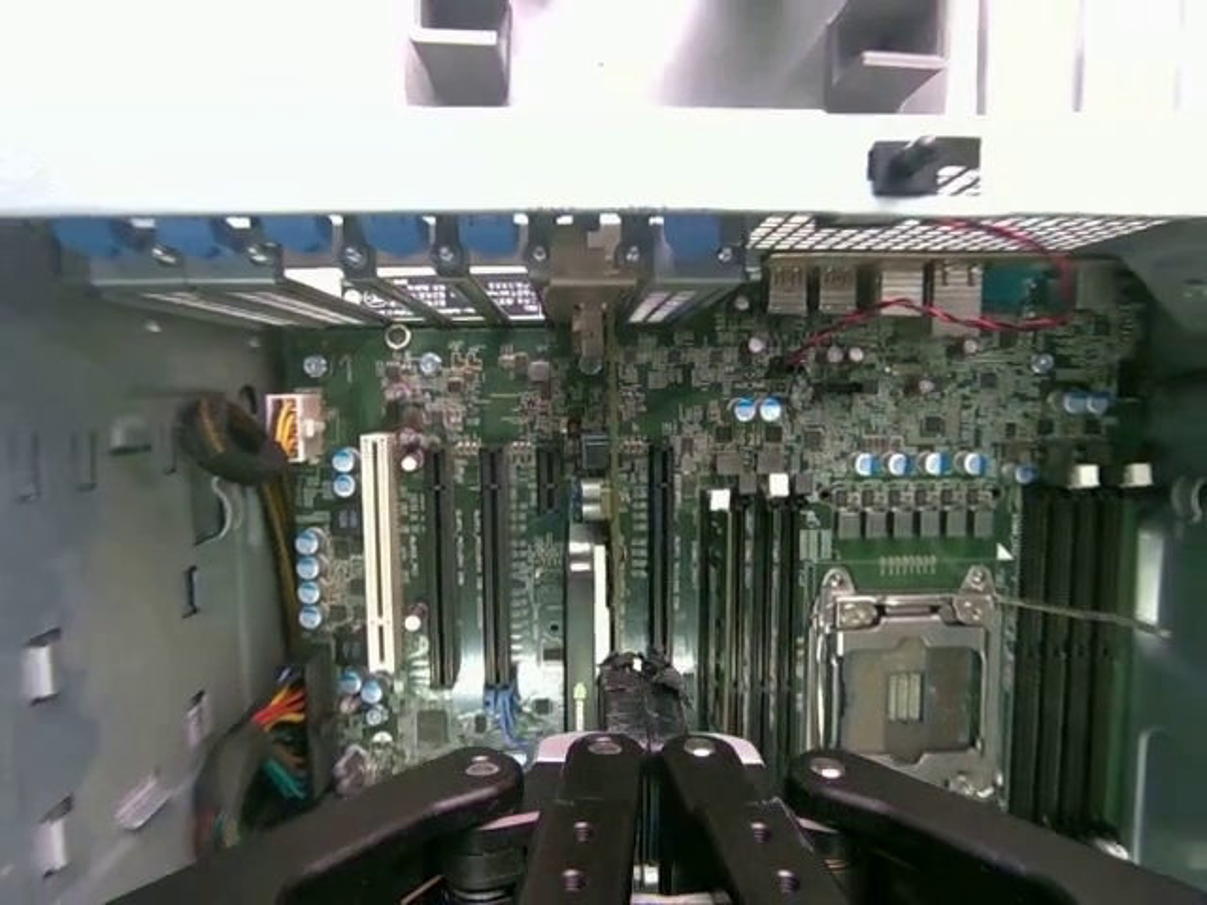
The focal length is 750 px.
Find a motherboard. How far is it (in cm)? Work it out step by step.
Pixel: (757, 508)
Edges: (298, 527), (1024, 540)
Span in pixels = √((1024 - 298)² + (540 - 527)²) = 726 px
True span ≈ 27.5 cm
Depth = focal length · true span / span in pixels = 750 · 27.5 / 726 = 28.4 cm
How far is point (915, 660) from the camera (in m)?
0.284
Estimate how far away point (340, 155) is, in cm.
11.9
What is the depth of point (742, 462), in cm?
27.6
